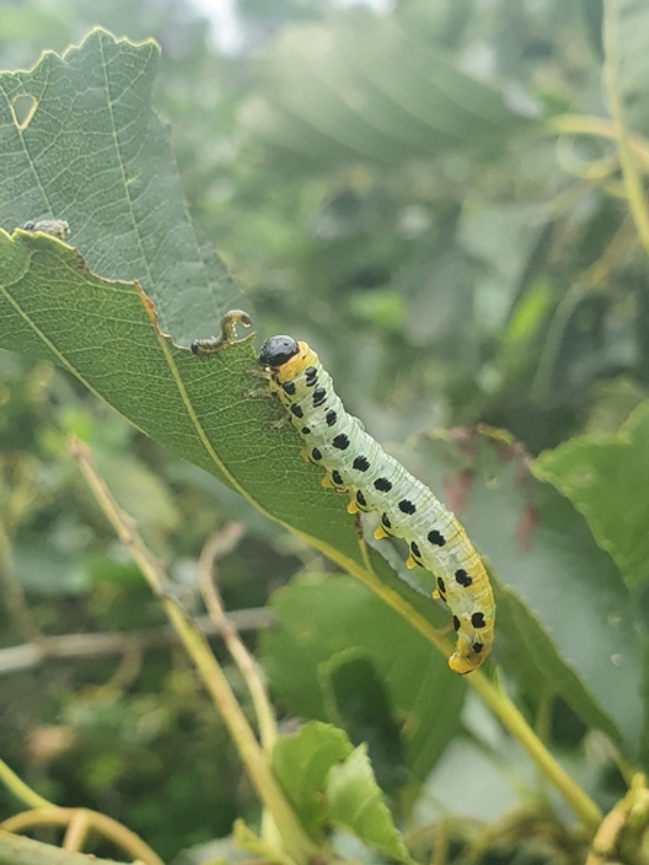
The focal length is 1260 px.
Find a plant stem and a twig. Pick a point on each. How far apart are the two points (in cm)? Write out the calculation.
Plant stem: at (500, 711), depth: about 10.8 cm
Twig: at (234, 637), depth: about 12.3 cm
Offset in the image plane: about 2.4 cm
Depth offset = 12.3 - 10.8 = 1.5 cm
Total distance = sqrt(offset in the image plane^2 + depth offset^2) = sqrt(2.4^2 + 1.5^2) = 2.8 cm
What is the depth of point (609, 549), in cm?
12.5
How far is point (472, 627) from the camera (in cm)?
10.8
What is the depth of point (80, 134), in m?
0.098
